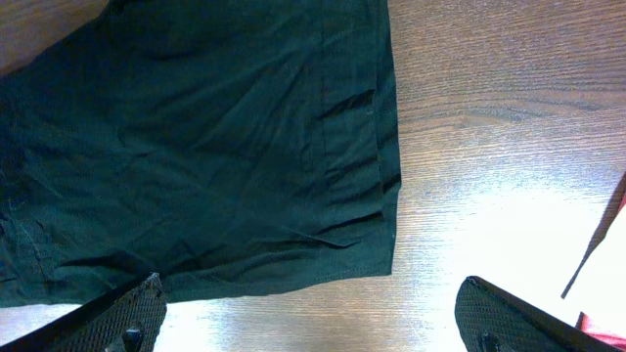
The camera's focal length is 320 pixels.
Relative to the gripper, the dark garment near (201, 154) is on the left.
The along-axis distance from the fingertips to the dark garment works out to 0.225 meters.
